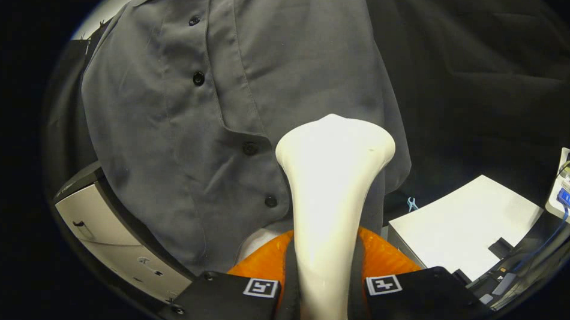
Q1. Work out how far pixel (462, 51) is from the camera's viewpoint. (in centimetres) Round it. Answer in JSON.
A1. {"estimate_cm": 46}

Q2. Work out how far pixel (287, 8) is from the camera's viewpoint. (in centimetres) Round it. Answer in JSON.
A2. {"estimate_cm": 16}

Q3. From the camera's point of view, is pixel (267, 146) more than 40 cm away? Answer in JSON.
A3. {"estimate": false}

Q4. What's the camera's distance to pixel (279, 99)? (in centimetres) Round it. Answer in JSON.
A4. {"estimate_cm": 20}

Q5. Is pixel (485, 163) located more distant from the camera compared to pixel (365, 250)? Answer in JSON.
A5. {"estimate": true}

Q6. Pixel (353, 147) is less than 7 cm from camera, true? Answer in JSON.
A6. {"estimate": false}

